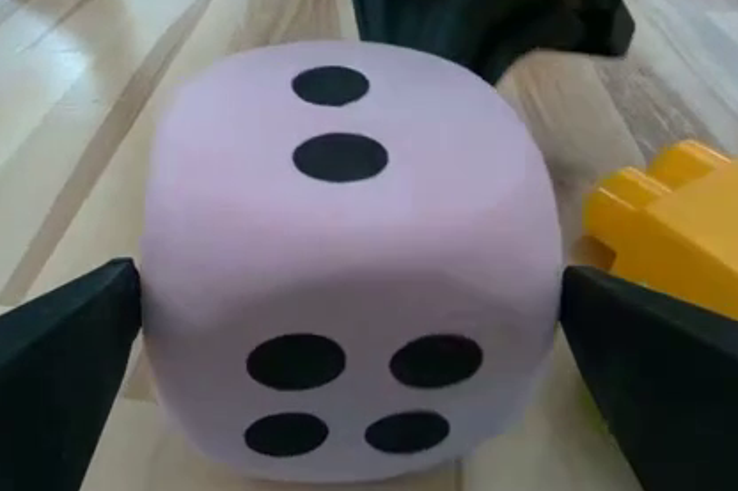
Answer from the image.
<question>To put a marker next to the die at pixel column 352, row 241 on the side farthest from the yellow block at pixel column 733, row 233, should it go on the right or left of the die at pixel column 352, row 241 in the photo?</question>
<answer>Left</answer>
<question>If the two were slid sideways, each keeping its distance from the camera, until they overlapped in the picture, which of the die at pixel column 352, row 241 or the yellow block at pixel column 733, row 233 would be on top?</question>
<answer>The die</answer>
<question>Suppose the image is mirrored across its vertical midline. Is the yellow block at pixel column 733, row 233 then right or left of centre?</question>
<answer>Left</answer>
